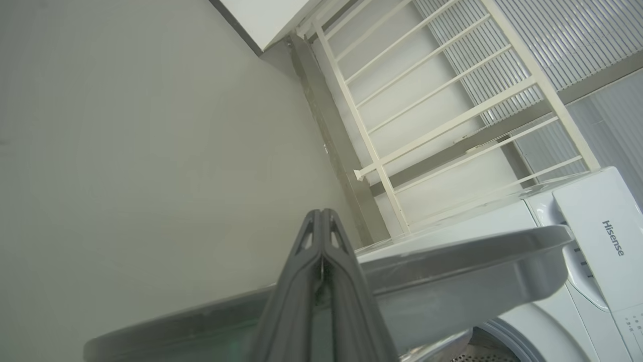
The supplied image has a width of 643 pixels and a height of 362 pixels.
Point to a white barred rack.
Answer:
[427, 101]

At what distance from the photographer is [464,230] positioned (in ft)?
1.372
